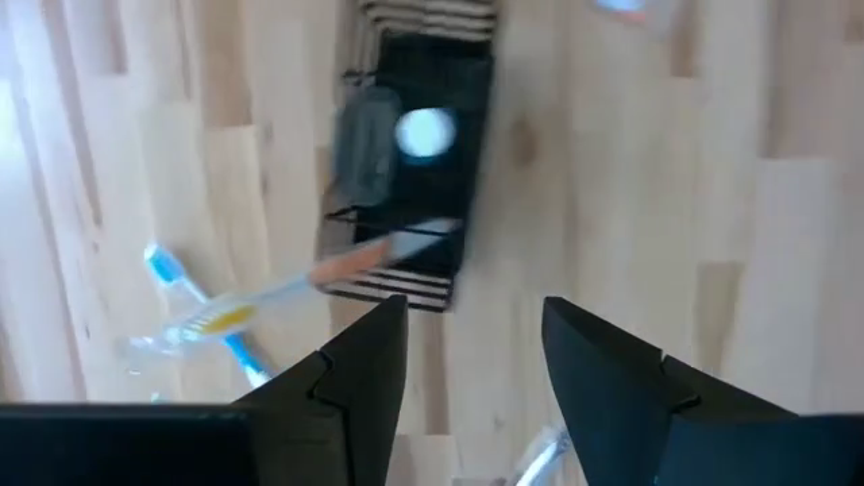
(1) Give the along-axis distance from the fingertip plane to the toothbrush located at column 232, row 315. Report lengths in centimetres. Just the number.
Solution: 6.5
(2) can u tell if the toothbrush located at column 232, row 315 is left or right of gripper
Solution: left
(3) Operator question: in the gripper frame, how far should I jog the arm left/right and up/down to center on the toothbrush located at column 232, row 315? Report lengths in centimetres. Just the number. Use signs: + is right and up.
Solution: (-9.5, -3.4)
